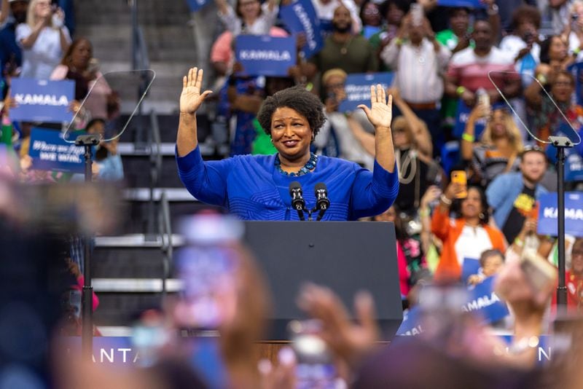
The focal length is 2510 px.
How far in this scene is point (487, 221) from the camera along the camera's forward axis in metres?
16.7

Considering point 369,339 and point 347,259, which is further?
point 347,259

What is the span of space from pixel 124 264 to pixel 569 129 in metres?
4.33

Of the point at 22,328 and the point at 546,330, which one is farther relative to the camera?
the point at 546,330

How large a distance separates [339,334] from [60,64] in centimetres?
1413

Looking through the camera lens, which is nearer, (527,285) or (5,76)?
(527,285)

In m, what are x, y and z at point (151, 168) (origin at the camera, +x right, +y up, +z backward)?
(-1.06, 0.19, -18.91)

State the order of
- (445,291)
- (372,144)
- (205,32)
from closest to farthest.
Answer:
1. (445,291)
2. (372,144)
3. (205,32)

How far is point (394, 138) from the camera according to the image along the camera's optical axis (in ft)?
61.0

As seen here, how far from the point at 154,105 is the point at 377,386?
16991mm

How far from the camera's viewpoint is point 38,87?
1753cm

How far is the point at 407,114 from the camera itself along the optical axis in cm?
1891

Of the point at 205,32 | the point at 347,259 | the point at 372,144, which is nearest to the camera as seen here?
the point at 347,259

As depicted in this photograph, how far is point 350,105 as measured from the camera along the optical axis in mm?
18609

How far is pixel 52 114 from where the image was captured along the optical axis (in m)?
17.4

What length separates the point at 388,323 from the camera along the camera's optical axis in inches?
326

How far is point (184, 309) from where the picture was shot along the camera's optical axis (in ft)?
16.0

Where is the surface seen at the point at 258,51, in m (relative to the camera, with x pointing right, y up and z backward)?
(-0.25, 1.08, -18.84)

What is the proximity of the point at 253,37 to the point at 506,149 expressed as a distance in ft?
6.85

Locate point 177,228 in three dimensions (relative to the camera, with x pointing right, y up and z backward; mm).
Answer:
(-245, -73, -5387)

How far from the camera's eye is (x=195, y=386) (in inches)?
190

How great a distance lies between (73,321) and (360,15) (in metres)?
14.3

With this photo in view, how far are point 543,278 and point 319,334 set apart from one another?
50 cm
